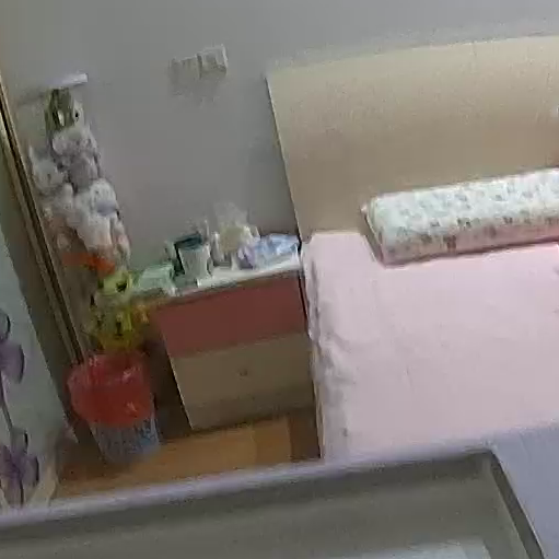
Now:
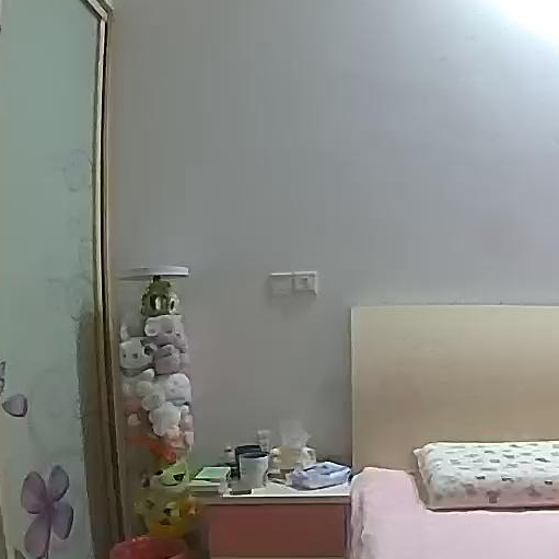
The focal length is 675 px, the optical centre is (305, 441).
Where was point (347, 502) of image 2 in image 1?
[299, 274]
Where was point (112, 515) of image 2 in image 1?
[65, 341]
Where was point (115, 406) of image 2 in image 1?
[42, 231]
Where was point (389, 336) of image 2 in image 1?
[312, 96]
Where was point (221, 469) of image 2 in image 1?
[163, 267]
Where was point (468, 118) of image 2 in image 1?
out of view
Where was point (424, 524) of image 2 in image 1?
[382, 282]
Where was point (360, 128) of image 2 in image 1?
out of view
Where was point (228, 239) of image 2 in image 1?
[121, 35]
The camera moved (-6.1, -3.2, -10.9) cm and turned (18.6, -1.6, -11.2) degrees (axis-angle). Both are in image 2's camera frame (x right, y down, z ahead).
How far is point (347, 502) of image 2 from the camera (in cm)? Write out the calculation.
Same point in image 1: (299, 274)
Lens distortion: small
Corrected for the turn = (299, 274) rotated by (-18.6, 1.6, 11.2) degrees = (328, 499)
Parallax in x = 328 - 347 = -19 px
Pixels from centre = 328 - 305 = 23 px
Depth = (focal length * move right - pixels from centre * move ahead) / parallax = (675 * (-6.1) - 23 * (-10.9)) / (-19) = (-4117.5 - (-250.7)) / (-19) = -3866.8 / (-19) = 203.5 cm
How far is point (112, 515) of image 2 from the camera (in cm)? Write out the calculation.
Same point in image 1: (65, 341)
Lens distortion: too large to triangulate
Depth ~ 233.4 cm
